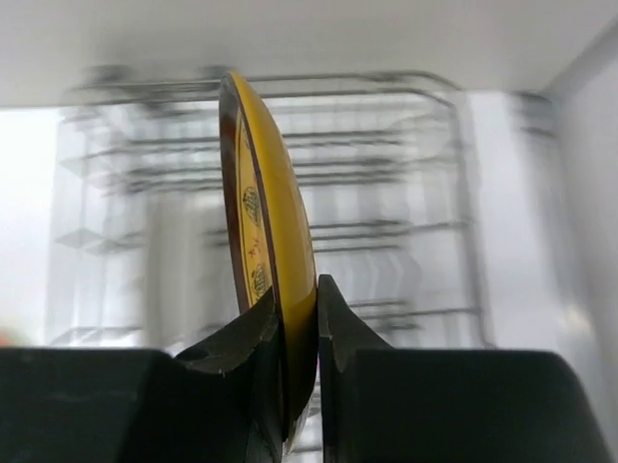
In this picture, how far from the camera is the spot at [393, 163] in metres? approx. 0.52 meters
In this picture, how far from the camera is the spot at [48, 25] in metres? approx. 0.41 meters
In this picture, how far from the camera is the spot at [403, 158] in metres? approx. 0.52 meters
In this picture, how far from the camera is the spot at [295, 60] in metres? approx. 0.47 meters
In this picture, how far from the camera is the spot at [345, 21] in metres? approx. 0.41 meters
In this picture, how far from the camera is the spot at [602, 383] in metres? approx. 0.47 meters
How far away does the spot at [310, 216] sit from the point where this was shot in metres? approx. 0.51 meters
